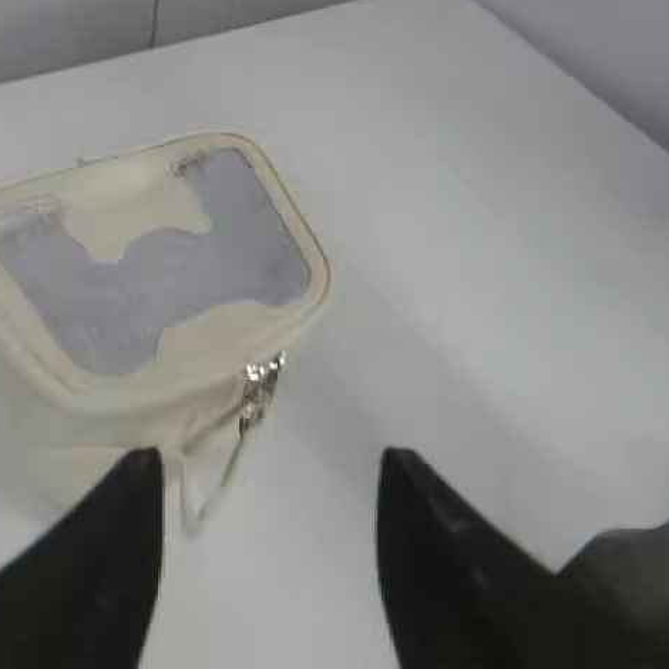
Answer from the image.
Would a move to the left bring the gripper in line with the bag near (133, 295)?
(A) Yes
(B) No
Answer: A
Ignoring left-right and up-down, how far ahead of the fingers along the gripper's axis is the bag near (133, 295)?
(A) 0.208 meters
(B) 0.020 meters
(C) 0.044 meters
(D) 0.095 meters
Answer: A
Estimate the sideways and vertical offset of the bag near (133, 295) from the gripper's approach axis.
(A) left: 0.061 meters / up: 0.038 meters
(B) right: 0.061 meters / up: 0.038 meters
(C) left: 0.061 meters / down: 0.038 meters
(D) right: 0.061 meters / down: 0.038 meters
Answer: C
